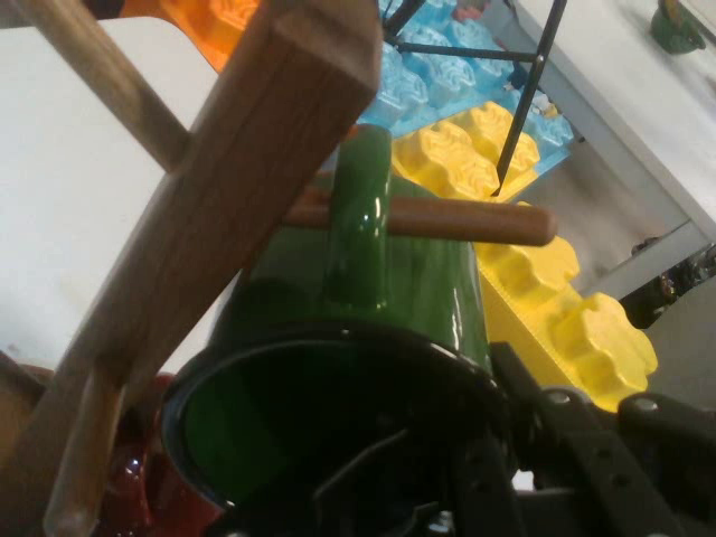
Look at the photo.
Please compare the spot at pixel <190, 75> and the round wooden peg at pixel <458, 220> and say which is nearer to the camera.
The round wooden peg at pixel <458, 220>.
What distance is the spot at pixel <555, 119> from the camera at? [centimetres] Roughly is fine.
108 cm.
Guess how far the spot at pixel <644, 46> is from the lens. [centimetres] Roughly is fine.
143 cm.
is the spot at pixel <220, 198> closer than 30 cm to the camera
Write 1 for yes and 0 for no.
1
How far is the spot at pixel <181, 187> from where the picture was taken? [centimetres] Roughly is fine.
14 cm.
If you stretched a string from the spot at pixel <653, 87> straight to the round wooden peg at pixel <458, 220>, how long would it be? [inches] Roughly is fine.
52 in.
